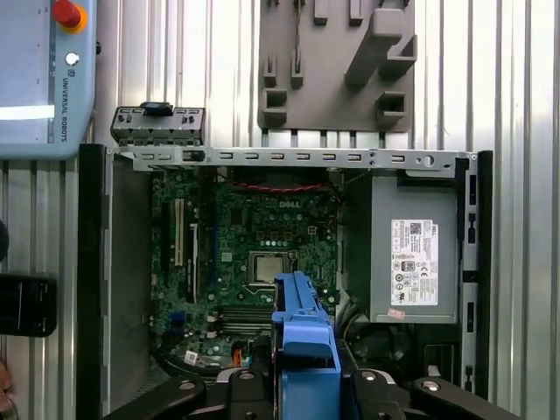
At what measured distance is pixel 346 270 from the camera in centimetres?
44.8

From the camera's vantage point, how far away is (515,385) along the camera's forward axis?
1.538 feet

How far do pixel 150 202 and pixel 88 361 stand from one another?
20.9cm

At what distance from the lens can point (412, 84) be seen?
0.465m

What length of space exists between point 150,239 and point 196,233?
104mm

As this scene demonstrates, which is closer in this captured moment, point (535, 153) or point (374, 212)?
point (374, 212)

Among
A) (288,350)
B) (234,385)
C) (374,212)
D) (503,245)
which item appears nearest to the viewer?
(234,385)

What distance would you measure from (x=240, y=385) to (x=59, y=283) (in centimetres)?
47.0

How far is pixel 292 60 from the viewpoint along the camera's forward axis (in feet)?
1.440

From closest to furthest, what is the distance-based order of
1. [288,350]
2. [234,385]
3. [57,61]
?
[234,385] → [288,350] → [57,61]

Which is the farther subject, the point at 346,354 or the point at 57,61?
the point at 57,61

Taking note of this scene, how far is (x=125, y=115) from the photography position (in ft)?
1.112

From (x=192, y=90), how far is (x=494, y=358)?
0.552 meters

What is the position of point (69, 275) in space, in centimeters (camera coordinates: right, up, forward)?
(-28.9, -8.3, 47.0)

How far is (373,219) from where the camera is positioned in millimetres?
311

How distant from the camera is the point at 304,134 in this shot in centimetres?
46.6

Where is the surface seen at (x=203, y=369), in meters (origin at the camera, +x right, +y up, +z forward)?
(-0.085, -0.172, 0.380)

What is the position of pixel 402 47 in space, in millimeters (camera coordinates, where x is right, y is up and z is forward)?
(163, 223, 459)

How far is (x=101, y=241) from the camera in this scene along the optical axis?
300mm

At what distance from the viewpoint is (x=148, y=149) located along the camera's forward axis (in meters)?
0.296

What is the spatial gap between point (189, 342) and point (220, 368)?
7.6 cm

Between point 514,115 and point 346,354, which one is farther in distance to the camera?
point 514,115

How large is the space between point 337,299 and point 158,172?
288 mm
